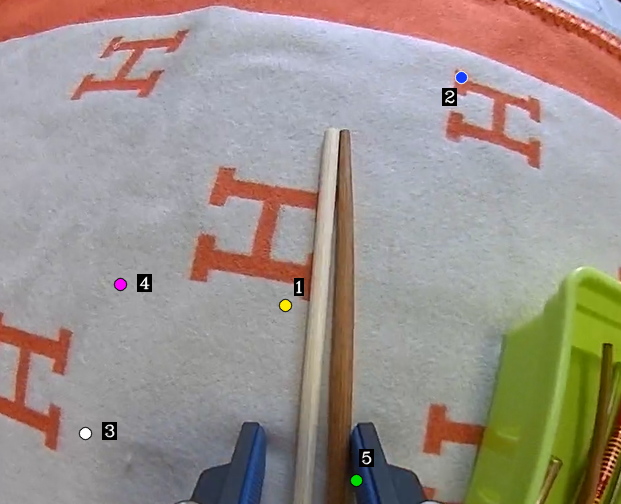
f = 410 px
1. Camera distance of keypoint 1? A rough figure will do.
0.13 m.
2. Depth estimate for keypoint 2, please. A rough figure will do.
0.17 m.
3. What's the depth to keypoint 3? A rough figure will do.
0.12 m.
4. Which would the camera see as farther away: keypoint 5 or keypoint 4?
Keypoint 4.
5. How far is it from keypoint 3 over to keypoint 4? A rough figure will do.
0.05 m.
